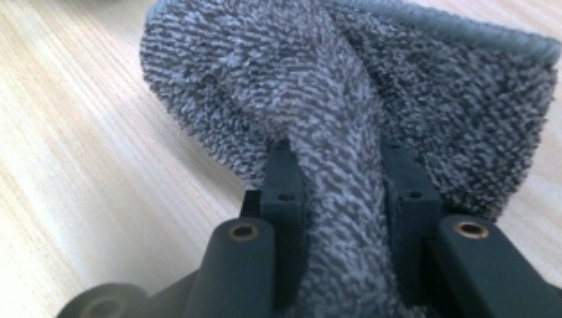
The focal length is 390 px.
the point at x=286, y=220 distance to camera (centimeters): 7.2
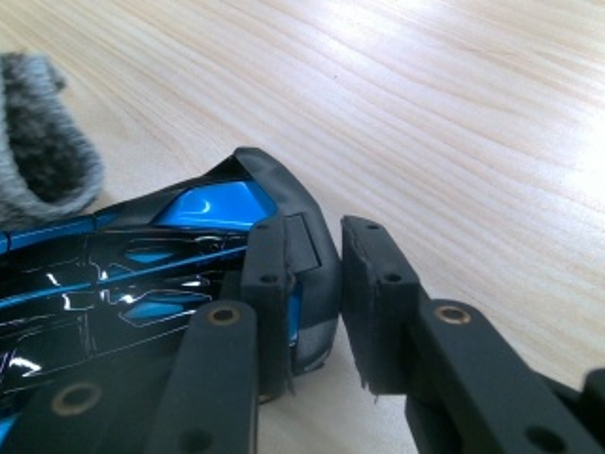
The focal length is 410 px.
the point at x=373, y=356 distance to camera (centimeters): 7.8
